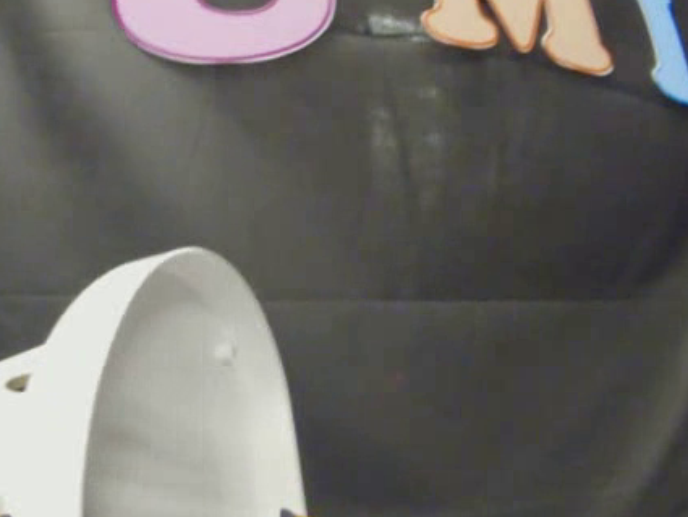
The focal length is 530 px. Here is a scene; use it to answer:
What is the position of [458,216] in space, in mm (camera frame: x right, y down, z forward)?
(150, -63, 673)

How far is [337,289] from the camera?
63.6cm

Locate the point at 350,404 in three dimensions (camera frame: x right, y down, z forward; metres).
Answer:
(0.014, 0.205, 0.645)

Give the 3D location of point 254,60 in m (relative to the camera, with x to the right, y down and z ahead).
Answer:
(-0.088, -0.272, 0.594)

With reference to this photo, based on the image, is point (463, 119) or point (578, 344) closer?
point (463, 119)

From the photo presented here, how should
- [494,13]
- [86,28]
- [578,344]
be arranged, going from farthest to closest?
[578,344]
[494,13]
[86,28]

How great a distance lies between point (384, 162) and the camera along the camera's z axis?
2.106ft

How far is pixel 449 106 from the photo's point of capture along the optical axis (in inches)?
25.73

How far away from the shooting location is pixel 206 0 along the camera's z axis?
57.5cm

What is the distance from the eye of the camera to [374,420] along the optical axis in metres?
0.656

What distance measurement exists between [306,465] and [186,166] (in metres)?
0.449

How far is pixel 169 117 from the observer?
57.5 cm

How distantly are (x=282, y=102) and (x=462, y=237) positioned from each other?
0.947 feet

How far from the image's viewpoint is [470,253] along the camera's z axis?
0.683m

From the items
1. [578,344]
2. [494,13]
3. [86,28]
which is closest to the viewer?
[86,28]

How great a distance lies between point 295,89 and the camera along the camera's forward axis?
1.997 feet

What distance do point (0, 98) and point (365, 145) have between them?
442 millimetres

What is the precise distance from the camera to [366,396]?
25.64 inches

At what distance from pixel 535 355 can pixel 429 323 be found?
0.189 metres

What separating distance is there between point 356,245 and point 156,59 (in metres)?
0.349

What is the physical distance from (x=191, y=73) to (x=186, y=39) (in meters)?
0.052

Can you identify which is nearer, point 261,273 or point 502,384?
point 261,273
